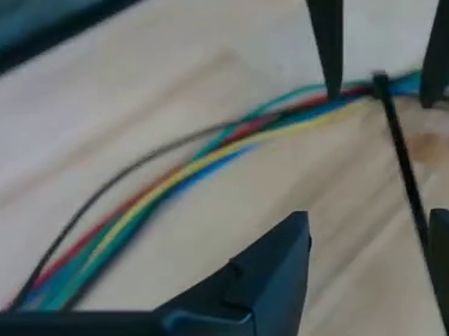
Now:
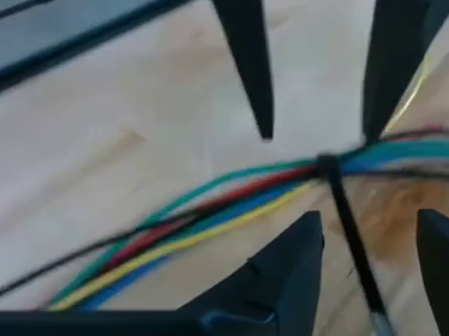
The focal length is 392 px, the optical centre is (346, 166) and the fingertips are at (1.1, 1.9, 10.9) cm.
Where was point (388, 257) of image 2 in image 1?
[422, 160]
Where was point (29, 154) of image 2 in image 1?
[151, 61]
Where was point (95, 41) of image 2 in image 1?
out of view
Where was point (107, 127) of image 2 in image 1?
[207, 44]
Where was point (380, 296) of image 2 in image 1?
[415, 186]
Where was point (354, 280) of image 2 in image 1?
[396, 171]
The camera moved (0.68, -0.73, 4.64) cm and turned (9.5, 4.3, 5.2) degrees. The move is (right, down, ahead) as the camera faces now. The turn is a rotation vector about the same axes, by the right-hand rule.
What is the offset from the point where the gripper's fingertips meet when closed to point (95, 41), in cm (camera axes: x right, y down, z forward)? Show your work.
Match in image 1: out of view, so can't triangulate
Depth by eye ≈ 20.3 cm
Right of the camera ≈ -13.2 cm
Down from the camera ≈ -6.6 cm
From the fingertips = (right, down, depth) - fingertips = (-13.2, -6.6, 20.3) - (1.1, 1.9, 10.9) = (-14.3, -8.5, 9.4) cm
Between the fingers? no
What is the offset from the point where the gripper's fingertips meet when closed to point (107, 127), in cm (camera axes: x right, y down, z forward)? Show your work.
Match in image 1: (207, 44)
Lens distortion: small
Corrected for the turn = (207, 44) rotated by (-9.5, -4.3, -5.2) degrees = (171, 124)
Parallax in x = 171 - 107 = 64 px
Pixels from centre = 171 - 346 = -175 px
Depth = (focal length * move right - pixels from centre * move ahead) / parallax = (392 * 0.68 - (-175) * 4.64) / 64 = (266.56 - (-812)) / 64 = 1078.56 / 64 = 16.9 cm
Right of the camera = (x - centre x) * depth / focal length = (107 - 346) * 16.9 / 392 = -10.3 cm
Down from the camera = (y - centre y) * depth / focal length = (127 - 166) * 16.9 / 392 = -1.7 cm
From the fingertips = (right, down, depth) - fingertips = (-10.3, -1.7, 16.9) - (1.1, 1.9, 10.9) = (-11.4, -3.6, 6.0) cm
Between the fingers? no
